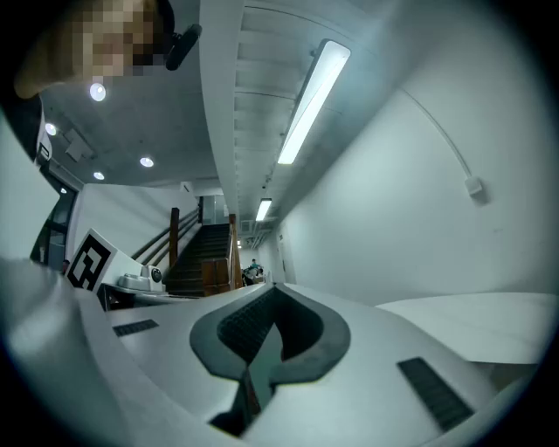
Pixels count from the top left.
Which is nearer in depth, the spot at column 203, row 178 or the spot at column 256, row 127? spot at column 256, row 127
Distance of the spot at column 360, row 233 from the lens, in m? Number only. 1.17
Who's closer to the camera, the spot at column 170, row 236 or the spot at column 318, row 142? spot at column 318, row 142
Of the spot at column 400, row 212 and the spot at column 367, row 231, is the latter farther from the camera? yes
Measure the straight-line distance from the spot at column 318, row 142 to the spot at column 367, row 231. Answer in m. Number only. 1.28
